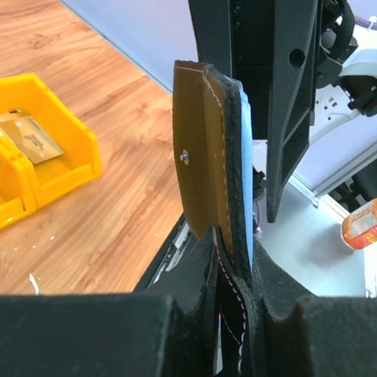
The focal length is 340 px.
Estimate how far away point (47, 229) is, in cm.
48.0
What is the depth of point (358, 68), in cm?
40.7
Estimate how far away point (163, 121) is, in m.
0.77
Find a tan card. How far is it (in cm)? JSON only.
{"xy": [27, 137], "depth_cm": 52.5}
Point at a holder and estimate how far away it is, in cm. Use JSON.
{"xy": [200, 165], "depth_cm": 14.1}
